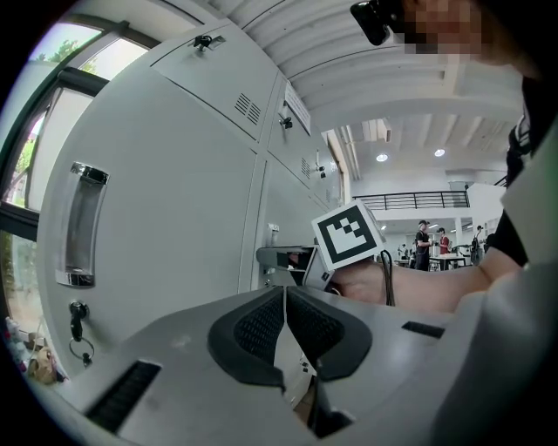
How much more distant than the point at (x=239, y=142) is the point at (x=342, y=135)? Answer: About 378.8 cm
which is nearer, the point at (x=228, y=106) or the point at (x=175, y=199) Answer: The point at (x=175, y=199)
Out of the point at (x=322, y=190) and the point at (x=343, y=144), which one is the farther away? Answer: The point at (x=343, y=144)
is the point at (x=343, y=241) further away than 30 cm from cam
(yes/no) Answer: No
